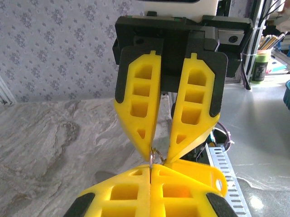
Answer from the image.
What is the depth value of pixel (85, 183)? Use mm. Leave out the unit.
409
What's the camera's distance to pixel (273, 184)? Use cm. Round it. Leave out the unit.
37
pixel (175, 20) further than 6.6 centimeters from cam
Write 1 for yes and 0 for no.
1
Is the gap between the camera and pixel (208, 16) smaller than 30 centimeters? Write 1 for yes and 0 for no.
1
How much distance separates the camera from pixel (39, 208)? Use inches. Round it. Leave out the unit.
15
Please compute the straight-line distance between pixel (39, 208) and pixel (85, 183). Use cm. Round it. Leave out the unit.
10
